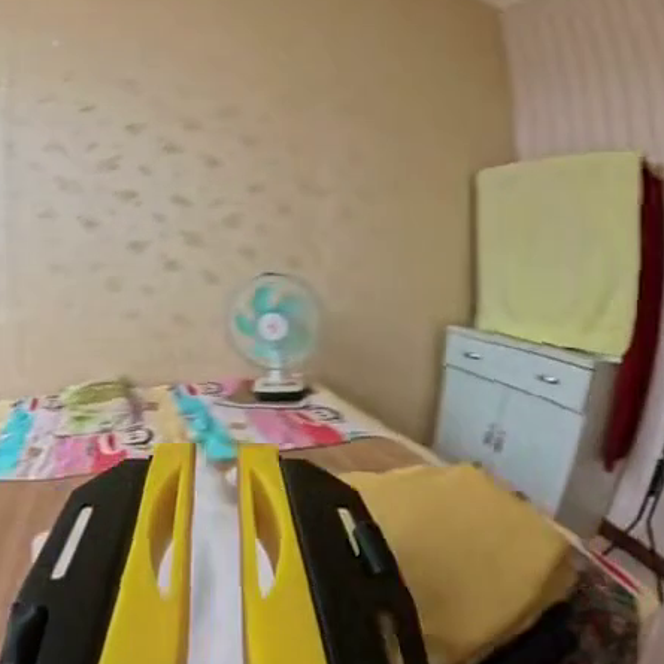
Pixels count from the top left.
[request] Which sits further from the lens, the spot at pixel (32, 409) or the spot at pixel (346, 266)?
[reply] the spot at pixel (346, 266)
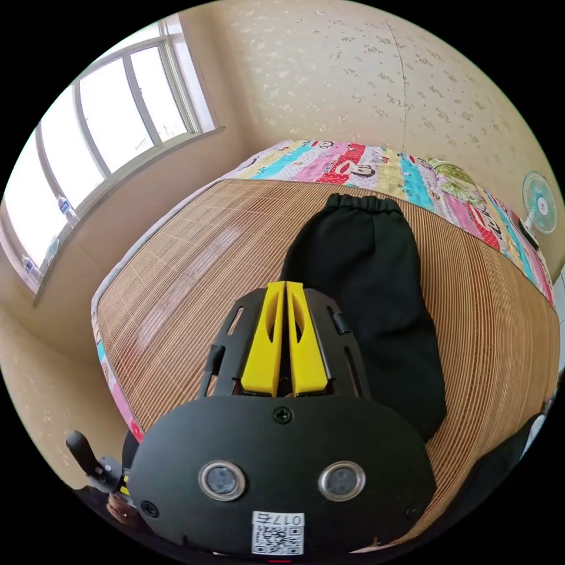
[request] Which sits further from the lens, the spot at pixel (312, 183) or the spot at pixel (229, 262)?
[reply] the spot at pixel (312, 183)
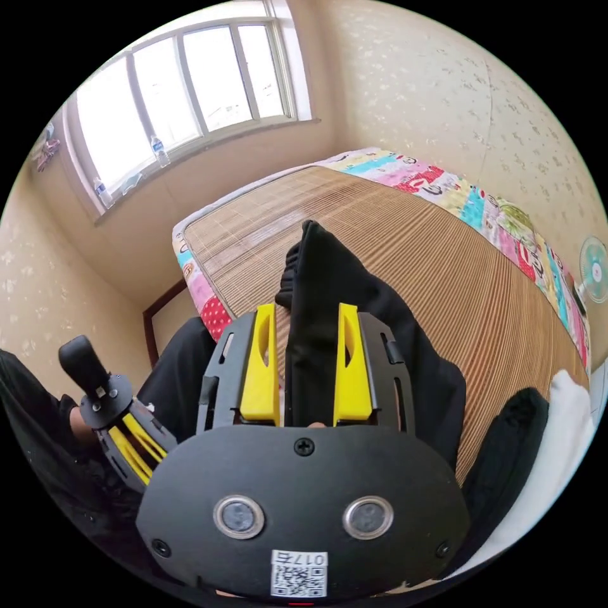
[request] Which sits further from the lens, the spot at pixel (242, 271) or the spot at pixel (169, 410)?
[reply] the spot at pixel (242, 271)
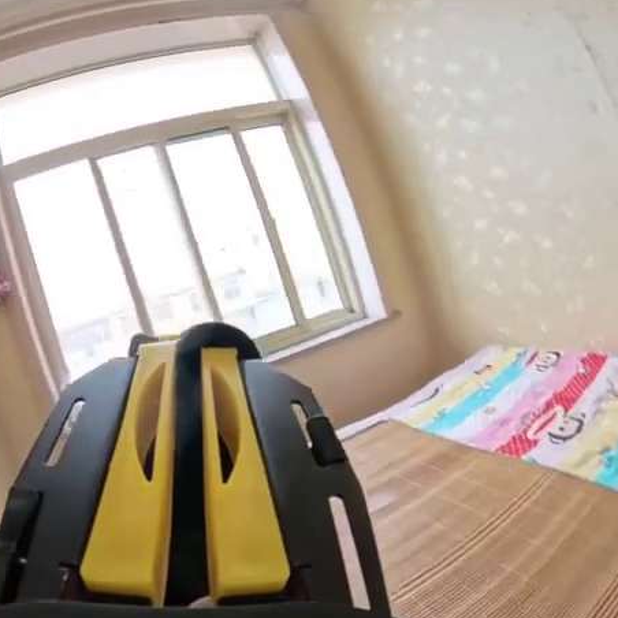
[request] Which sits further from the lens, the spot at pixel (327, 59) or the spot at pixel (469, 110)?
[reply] the spot at pixel (327, 59)
